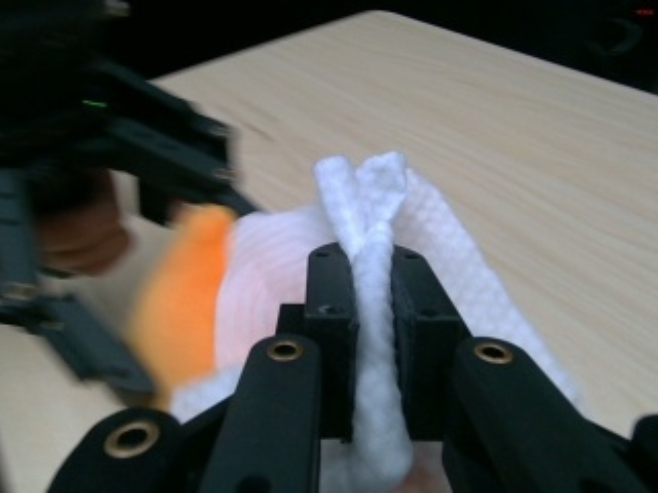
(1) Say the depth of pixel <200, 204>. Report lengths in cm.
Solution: 16 cm
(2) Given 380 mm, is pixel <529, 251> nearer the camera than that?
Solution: yep
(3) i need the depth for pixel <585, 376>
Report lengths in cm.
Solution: 23 cm
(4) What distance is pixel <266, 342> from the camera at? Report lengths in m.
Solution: 0.07 m
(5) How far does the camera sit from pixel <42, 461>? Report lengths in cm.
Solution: 21 cm
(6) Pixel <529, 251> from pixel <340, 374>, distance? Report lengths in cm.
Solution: 26 cm
